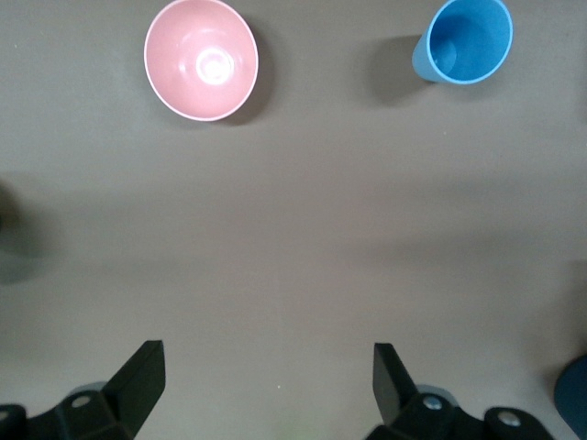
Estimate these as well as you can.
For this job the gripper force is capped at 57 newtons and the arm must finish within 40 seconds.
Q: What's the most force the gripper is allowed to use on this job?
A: 57 newtons
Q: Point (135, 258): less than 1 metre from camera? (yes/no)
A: Yes.
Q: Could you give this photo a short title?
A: Tableware below a robot gripper
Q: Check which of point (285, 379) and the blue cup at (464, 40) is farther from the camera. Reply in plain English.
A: I'd go with point (285, 379).
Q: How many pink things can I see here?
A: Just one
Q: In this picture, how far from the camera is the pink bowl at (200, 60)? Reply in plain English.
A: I'd estimate 0.456 metres.
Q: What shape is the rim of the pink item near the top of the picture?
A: Round
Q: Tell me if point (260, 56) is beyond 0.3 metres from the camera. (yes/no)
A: Yes.
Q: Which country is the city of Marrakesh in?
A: Morocco
